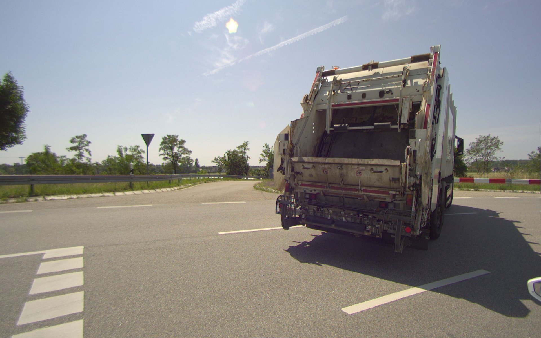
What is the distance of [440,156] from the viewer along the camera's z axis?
6.51 m

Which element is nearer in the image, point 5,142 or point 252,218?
point 252,218

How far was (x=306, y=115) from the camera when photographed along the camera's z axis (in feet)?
19.0

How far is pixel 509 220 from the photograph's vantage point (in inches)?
312

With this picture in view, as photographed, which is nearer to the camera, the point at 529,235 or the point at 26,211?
the point at 529,235

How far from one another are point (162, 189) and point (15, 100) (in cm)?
951

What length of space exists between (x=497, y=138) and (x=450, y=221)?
30818 millimetres

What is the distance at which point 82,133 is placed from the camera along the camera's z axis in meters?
27.6

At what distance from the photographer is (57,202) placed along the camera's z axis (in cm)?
875

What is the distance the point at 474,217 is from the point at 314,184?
6.30 m

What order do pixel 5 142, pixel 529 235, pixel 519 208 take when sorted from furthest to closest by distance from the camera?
pixel 5 142 → pixel 519 208 → pixel 529 235

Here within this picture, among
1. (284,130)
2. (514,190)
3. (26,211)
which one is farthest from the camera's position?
(514,190)

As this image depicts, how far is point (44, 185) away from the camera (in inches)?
403

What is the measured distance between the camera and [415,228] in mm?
4679

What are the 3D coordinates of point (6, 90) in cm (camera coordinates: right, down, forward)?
(-1441, -419, 1500)

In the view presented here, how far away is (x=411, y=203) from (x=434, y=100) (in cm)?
208

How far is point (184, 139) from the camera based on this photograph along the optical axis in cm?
4134

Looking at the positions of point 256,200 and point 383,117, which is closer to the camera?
point 383,117

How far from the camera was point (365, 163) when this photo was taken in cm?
418

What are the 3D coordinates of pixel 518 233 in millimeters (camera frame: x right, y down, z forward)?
(5724, 1395, 6446)

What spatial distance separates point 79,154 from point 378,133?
99.2 ft

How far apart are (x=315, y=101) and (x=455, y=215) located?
611 cm

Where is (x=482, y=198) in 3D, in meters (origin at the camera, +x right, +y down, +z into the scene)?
(9.83, 1.24, 12.97)
